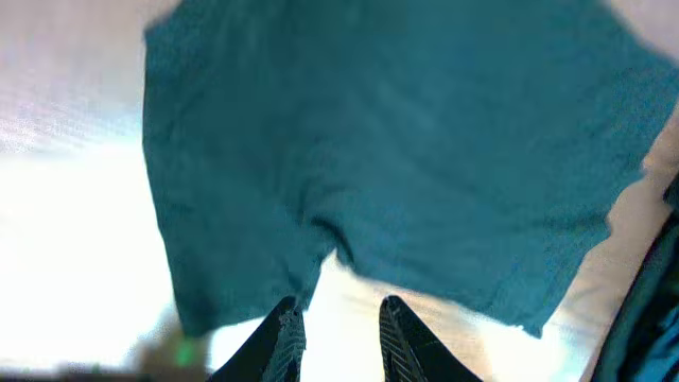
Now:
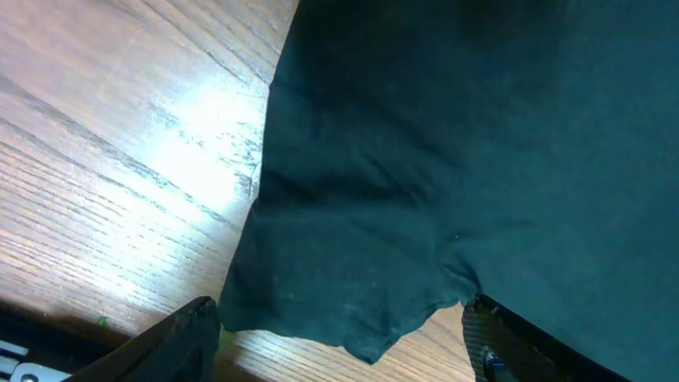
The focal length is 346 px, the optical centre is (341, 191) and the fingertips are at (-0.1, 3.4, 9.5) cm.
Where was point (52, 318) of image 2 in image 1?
[57, 379]
